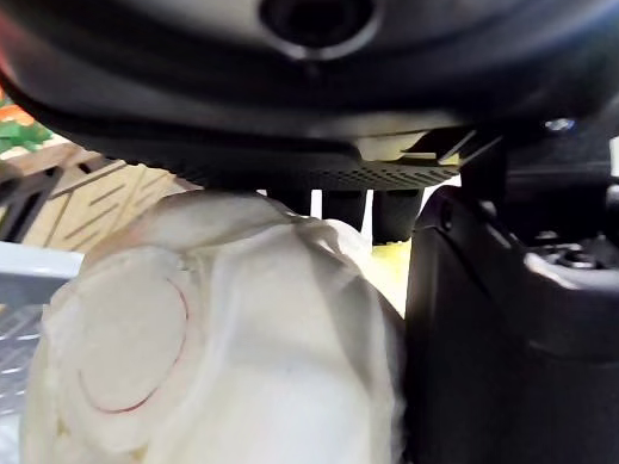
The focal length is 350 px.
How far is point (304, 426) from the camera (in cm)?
6.1
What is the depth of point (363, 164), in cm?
6.7
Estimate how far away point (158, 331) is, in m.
0.067
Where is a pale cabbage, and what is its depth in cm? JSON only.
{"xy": [217, 378], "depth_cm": 6.2}
